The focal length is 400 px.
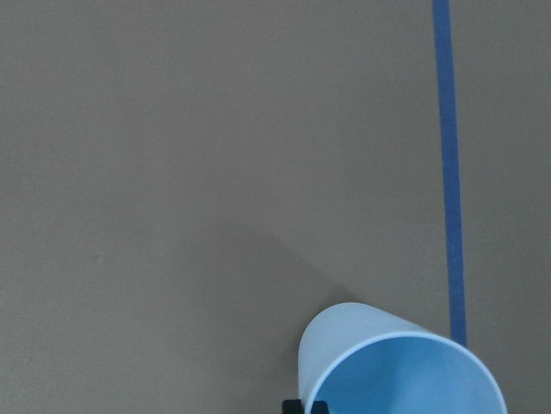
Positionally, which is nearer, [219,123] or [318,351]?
[318,351]

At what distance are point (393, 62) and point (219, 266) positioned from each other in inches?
5.72

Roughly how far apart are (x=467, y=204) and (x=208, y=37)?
17.1cm

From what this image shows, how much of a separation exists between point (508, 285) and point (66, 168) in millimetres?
257

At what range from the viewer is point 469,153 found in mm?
229

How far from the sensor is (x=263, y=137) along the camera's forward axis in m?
0.211

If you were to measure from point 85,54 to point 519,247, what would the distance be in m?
0.263

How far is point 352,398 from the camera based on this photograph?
0.226m

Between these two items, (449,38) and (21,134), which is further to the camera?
(449,38)

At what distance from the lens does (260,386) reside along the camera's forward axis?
0.225 meters

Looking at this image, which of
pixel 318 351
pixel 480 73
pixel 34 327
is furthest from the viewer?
pixel 480 73

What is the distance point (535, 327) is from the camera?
0.809 feet

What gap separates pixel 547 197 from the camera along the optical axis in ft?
0.786

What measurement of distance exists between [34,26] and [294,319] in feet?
0.649

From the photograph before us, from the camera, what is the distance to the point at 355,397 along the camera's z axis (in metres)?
0.225

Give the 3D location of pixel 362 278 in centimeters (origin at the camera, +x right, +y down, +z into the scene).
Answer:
(4.9, 3.9, 22.7)

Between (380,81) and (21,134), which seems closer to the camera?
(21,134)

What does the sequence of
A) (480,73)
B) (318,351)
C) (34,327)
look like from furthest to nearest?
1. (480,73)
2. (34,327)
3. (318,351)

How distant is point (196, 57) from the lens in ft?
0.665

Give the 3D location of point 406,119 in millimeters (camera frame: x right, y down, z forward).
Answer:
(73, -50, 222)

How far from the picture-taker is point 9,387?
20.5 cm

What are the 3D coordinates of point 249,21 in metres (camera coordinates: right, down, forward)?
(-0.013, -0.096, 0.205)

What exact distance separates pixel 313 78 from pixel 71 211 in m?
0.142
